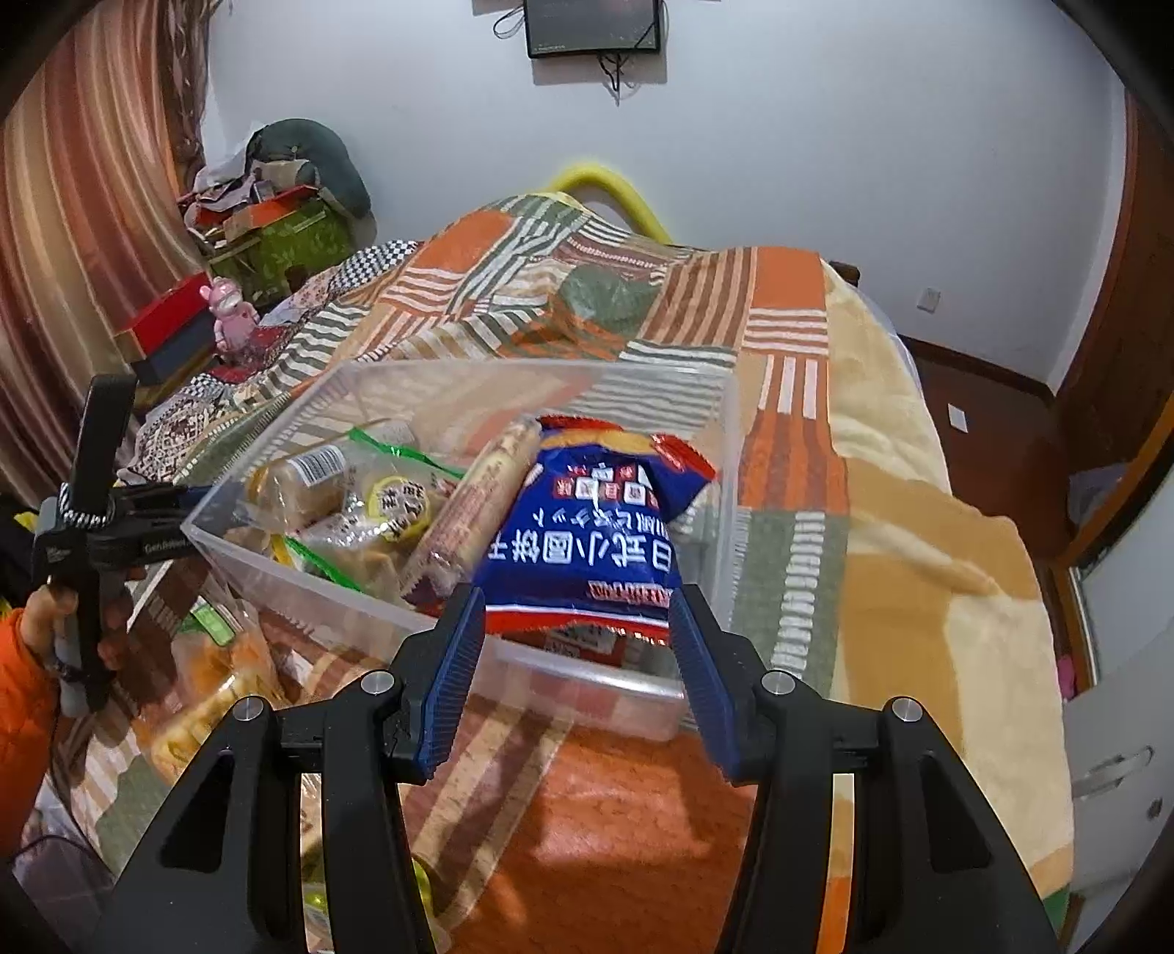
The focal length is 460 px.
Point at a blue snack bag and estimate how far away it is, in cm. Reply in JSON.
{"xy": [580, 548], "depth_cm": 15.2}
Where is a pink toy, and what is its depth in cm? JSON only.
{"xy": [238, 319], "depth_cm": 81.7}
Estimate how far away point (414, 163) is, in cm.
125.3
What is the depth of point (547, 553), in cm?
15.5
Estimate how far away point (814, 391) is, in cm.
38.8
